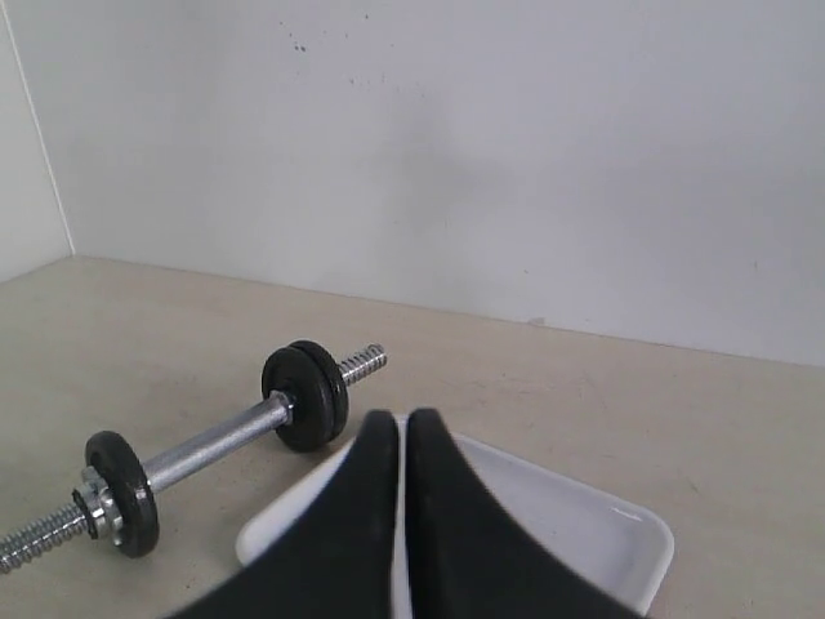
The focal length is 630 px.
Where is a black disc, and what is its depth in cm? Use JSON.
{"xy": [110, 454], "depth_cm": 44.0}
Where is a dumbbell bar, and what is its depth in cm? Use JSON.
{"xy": [304, 405], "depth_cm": 53.4}
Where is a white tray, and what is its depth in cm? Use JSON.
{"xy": [609, 538], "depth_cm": 43.9}
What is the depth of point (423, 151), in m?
0.727
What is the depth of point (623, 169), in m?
0.630
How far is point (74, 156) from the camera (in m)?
1.035
